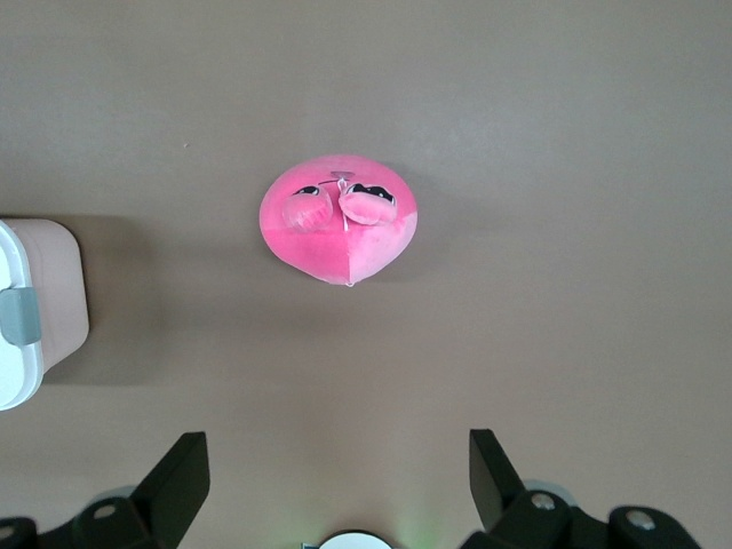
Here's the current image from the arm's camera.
Q: Estimate how far the toy sits to the left or right of the gripper tips.
A: Left by 1.6 cm
Q: What's the gripper-frame vertical offset between the gripper's line and the toy?
A) up by 9.1 cm B) down by 9.1 cm
A: A
Q: How much more forward travel do the fingers need to be level with the toy?
A) 29.7 cm B) 274.1 cm C) 130.7 cm D) 62.3 cm
A: A
